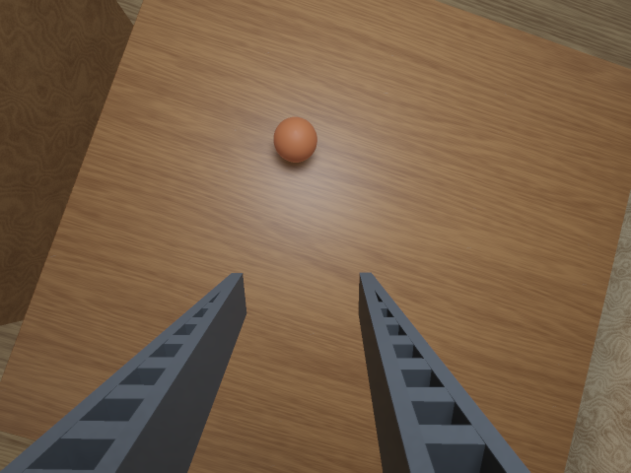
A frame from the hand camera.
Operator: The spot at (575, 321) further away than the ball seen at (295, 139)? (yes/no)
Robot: Yes
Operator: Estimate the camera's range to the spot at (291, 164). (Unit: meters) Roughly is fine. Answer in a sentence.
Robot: From where the picture was taken, the spot at (291, 164) is about 0.45 meters away.
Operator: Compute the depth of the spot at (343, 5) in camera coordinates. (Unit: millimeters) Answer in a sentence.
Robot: In this image, the depth of the spot at (343, 5) is roughly 469 millimeters.
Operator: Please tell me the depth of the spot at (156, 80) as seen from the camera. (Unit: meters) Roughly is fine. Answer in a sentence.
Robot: The depth of the spot at (156, 80) is 0.45 meters.
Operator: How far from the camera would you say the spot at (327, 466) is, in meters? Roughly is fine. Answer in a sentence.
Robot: From where the picture was taken, the spot at (327, 466) is about 0.43 meters away.
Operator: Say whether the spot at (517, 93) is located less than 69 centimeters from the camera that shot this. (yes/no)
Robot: Yes
